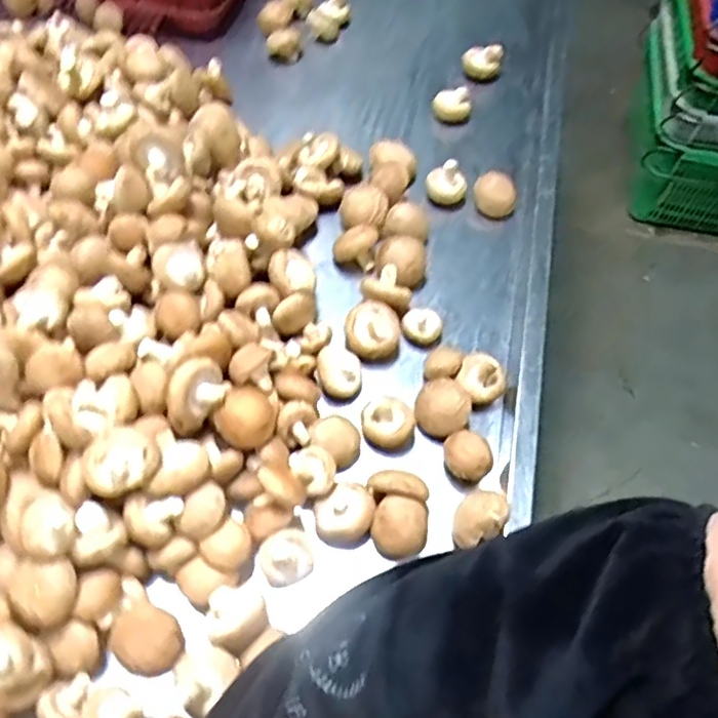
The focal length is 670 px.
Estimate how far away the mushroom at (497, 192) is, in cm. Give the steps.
Edge pixels: (494, 170), (495, 220)
True span: about 5.9 cm
Span in pixels = sqrt((495 - 494)^2 + (220 - 170)^2) = 50 px
Depth = focal length * true span / span in pixels = 670 * 5.9 / 50 = 79.1 cm
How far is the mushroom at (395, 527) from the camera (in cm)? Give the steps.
Edge pixels: (398, 495), (398, 560)
True span: about 5.5 cm
Span in pixels = 560 - 495 = 65 px
Depth = focal length * true span / span in pixels = 670 * 5.5 / 65 = 56.7 cm
